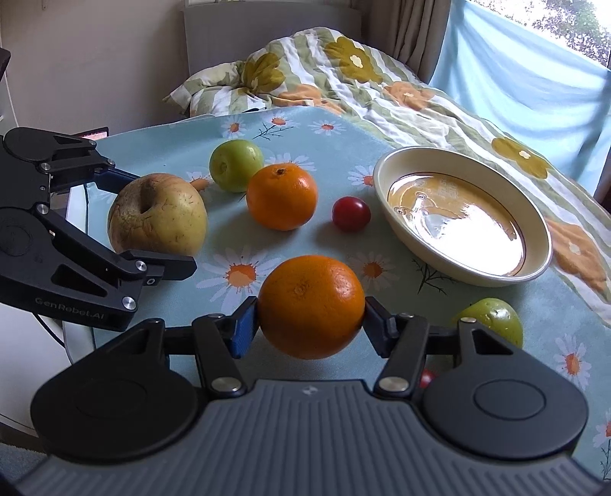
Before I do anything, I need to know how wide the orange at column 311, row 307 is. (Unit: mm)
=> Looks like 49 millimeters.
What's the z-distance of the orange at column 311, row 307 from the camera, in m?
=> Estimated at 0.116 meters.
